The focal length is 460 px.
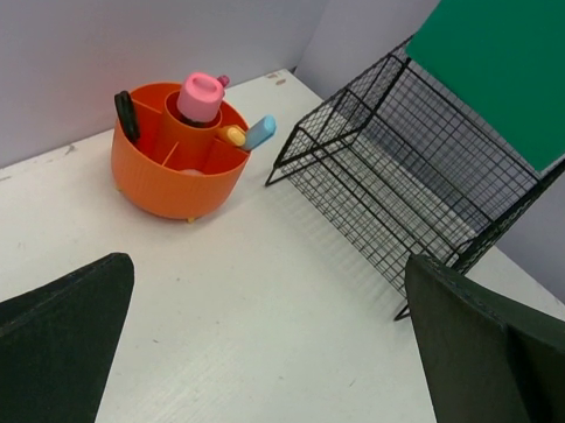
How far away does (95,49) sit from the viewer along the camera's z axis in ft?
1.551

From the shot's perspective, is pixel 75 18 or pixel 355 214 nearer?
pixel 75 18

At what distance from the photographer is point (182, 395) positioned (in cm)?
41.0

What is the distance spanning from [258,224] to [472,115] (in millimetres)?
398

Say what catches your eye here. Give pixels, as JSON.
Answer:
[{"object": "wire basket", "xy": [399, 167]}]

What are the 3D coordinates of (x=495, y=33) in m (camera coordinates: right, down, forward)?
(0.251, -0.211, 0.532)

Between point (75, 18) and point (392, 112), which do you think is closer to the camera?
point (75, 18)

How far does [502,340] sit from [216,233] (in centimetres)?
47.3

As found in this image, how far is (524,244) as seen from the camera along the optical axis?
0.759 m

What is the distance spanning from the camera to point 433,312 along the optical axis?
0.122m

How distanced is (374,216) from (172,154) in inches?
11.49

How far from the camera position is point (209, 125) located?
0.485 m

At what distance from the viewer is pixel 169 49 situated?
562 millimetres

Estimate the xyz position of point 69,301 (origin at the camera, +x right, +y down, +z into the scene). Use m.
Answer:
(-0.050, 0.021, 0.107)

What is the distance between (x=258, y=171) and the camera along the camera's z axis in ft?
2.102

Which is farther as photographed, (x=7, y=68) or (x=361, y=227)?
(x=361, y=227)

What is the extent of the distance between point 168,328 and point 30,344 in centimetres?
37.0

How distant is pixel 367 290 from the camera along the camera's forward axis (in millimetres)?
579
